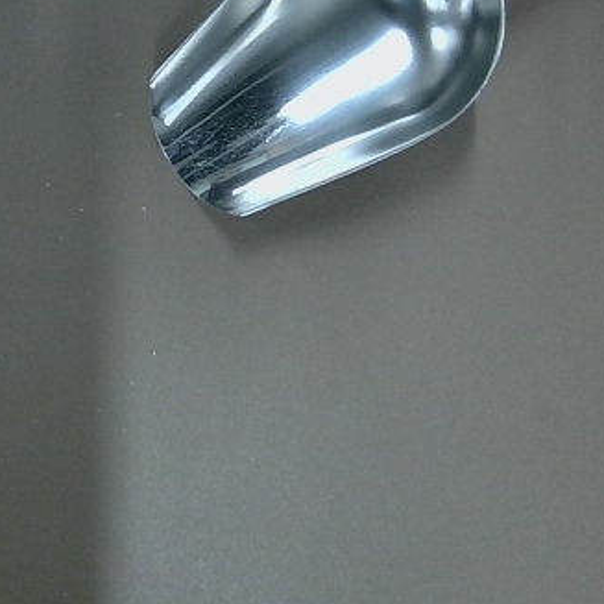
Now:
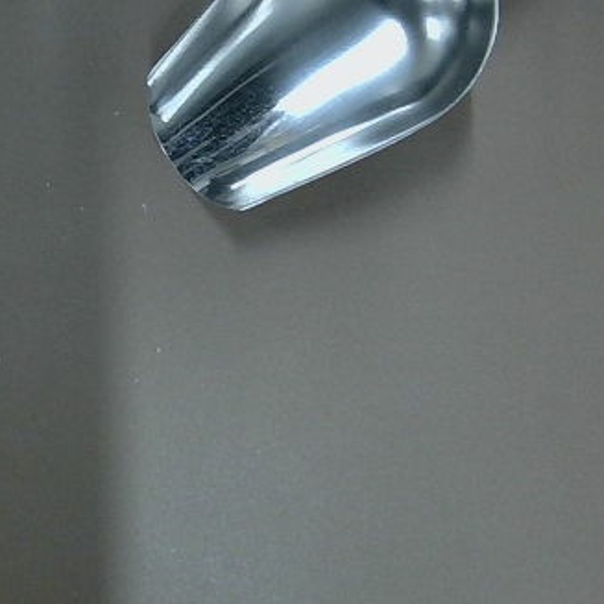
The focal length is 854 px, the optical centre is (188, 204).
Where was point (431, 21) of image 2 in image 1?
[437, 31]
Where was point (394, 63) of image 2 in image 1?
[398, 73]
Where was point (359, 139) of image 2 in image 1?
[361, 148]
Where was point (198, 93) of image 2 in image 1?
[201, 97]
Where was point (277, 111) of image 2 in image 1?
[281, 117]
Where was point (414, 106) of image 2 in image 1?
[418, 116]
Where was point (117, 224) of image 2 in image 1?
[116, 226]
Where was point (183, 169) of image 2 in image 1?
[184, 172]
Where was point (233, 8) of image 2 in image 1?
[239, 12]
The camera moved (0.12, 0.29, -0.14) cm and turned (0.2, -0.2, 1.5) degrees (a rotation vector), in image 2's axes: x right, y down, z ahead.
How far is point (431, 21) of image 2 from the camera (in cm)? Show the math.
Same point in image 1: (437, 31)
Lens distortion: small
Corrected for the turn = (437, 31) rotated by (-0.2, 0.2, -1.5) degrees = (435, 27)
Disparity in y = 27 - 21 = 6 px, too small to triangulate
Depth by eye ~ 33.3 cm
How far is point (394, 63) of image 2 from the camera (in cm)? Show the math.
Same point in image 1: (398, 73)
Lens distortion: small
Corrected for the turn = (398, 73) rotated by (-0.2, 0.2, -1.5) degrees = (398, 70)
Disparity in y = 70 - 63 = 7 px, too small to triangulate
Depth by eye ~ 33.9 cm
